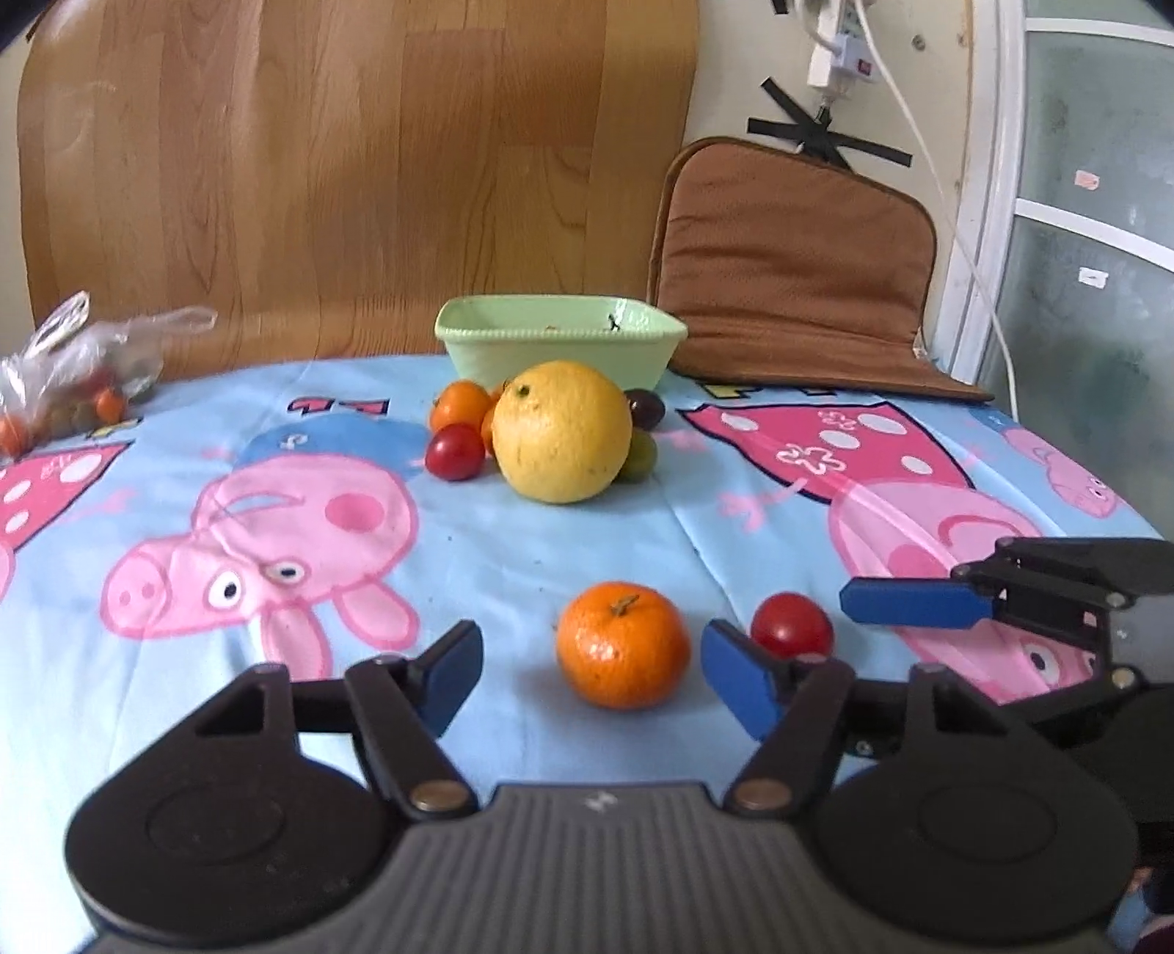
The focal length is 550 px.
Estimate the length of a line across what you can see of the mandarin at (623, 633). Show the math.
Actual span ≈ 3.8 cm
Opposite edges: (623, 582), (623, 709)
Span in the image = 709 - 582 = 127 px
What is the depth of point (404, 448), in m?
0.29
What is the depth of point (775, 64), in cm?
40.5
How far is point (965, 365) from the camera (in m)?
0.58
